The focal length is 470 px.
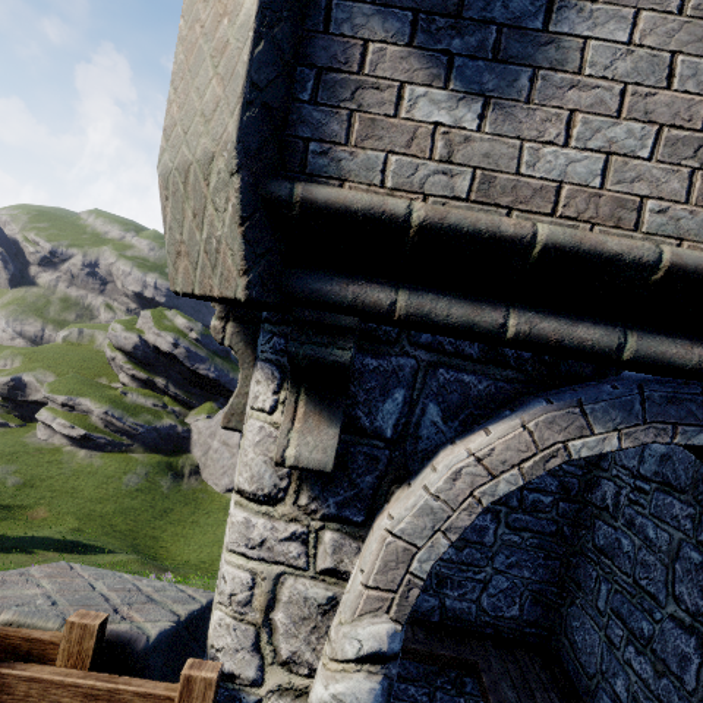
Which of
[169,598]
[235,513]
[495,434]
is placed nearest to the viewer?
[495,434]

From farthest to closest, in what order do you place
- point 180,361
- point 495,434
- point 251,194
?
point 180,361 → point 495,434 → point 251,194

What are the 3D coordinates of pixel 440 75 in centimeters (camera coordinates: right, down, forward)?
(38, -119, 209)

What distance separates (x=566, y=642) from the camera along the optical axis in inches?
241

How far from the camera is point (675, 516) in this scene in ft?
15.1

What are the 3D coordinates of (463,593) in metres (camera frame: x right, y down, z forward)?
(1.61, 3.50, 6.54)

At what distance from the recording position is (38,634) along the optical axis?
2.19 meters

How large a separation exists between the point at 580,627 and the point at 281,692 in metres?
4.91

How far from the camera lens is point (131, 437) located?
49.9m

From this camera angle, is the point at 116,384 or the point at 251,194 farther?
the point at 116,384

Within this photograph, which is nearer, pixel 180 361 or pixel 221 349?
pixel 180 361

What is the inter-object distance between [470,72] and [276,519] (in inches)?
95.7

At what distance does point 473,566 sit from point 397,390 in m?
5.08

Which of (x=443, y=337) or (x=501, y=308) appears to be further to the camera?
(x=443, y=337)

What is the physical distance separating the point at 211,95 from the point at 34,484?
48.2 metres

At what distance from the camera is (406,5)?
2097 millimetres

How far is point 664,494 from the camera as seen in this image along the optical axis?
484 centimetres

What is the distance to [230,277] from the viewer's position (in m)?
2.17

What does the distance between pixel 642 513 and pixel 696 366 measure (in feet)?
12.7

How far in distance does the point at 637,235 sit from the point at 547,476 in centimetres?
517

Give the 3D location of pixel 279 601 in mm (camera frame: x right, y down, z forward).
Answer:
(-421, 1454, 2650)

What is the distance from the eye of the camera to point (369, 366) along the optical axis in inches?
103

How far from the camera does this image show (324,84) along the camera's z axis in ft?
6.95
